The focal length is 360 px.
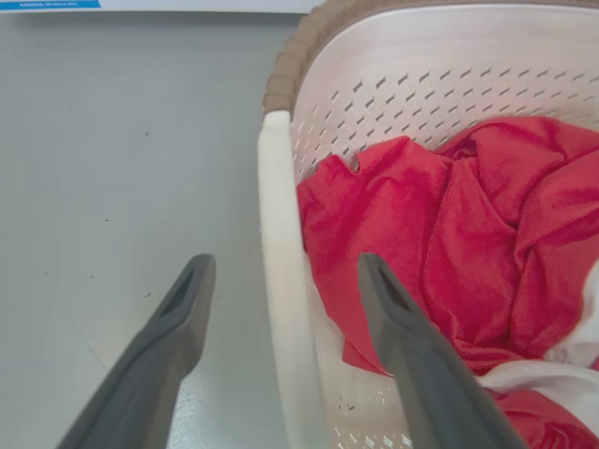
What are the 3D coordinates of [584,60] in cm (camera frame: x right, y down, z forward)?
(16.3, -9.4, 20.6)

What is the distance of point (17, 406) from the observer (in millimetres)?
218

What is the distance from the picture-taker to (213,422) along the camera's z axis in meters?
0.234

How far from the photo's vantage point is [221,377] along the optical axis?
9.51 inches

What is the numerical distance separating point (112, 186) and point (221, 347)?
0.140 metres

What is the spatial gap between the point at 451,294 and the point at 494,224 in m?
0.051

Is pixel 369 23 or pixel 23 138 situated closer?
pixel 369 23

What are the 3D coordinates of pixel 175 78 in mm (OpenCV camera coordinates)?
(-98, -116, 286)

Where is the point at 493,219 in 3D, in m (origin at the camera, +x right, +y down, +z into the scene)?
(0.119, -0.003, 0.223)

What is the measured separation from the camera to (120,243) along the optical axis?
25.1cm

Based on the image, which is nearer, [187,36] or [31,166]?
[31,166]

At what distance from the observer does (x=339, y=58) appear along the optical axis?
167 mm

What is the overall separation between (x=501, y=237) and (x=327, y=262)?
0.111m

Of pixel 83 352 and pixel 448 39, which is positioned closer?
pixel 448 39

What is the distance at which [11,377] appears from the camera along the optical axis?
22.1cm

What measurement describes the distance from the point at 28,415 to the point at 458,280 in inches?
11.31

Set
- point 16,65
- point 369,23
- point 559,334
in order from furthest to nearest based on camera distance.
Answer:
point 16,65, point 559,334, point 369,23

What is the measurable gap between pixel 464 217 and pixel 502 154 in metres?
0.049

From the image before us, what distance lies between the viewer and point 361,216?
257 millimetres

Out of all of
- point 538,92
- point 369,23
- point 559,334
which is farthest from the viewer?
point 538,92

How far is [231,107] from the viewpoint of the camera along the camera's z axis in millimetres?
288

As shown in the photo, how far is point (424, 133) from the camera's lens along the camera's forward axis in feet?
0.868

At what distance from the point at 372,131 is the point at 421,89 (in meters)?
0.041
